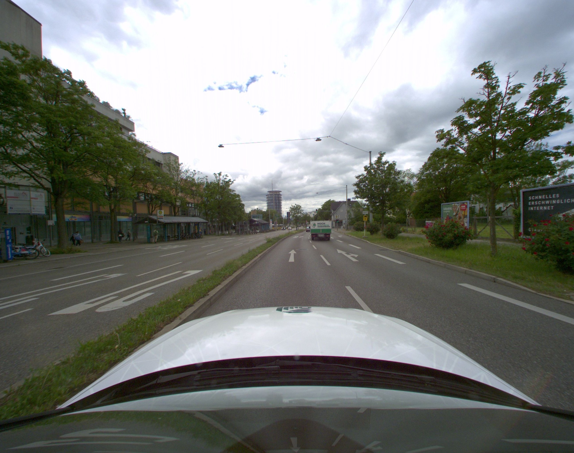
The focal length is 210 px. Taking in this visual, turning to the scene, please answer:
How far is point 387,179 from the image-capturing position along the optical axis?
1999 centimetres

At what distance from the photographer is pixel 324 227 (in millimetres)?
22059

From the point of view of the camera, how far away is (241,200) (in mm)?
67093

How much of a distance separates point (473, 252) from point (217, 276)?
10.3 metres

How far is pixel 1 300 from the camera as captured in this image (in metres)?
5.37

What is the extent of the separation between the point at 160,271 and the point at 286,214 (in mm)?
31322

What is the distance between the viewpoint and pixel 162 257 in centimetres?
1342

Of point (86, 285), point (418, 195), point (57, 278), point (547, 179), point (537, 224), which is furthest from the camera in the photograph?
point (418, 195)

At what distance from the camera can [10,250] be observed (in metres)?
11.9

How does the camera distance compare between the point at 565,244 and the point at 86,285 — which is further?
the point at 86,285

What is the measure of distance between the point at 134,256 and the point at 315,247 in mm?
12547

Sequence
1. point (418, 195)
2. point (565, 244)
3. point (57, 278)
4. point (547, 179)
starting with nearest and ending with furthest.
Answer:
point (565, 244), point (57, 278), point (547, 179), point (418, 195)

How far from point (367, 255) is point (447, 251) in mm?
3484

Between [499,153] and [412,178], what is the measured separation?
52.2 m

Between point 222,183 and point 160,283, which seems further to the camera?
point 222,183

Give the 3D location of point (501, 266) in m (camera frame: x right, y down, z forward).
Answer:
(6.41, 1.23, 6.53)

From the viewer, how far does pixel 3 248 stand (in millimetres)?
11866

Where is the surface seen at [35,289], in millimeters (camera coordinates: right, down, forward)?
(-7726, 1914, 6492)

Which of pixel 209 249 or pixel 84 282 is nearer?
pixel 84 282

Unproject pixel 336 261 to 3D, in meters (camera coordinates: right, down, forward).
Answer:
(1.94, 1.54, 9.25)

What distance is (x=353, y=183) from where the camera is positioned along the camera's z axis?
80.2 feet

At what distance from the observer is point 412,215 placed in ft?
163

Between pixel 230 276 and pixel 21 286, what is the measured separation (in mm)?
7176
